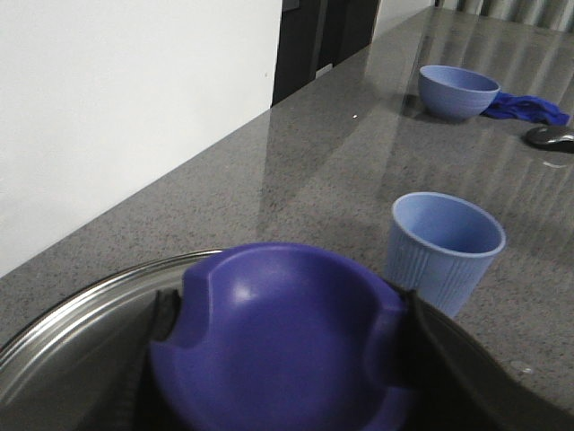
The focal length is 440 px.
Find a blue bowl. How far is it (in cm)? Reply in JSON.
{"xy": [455, 93], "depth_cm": 75.4}
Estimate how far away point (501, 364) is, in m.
0.358
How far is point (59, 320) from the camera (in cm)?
17.3
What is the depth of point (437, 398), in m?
0.077
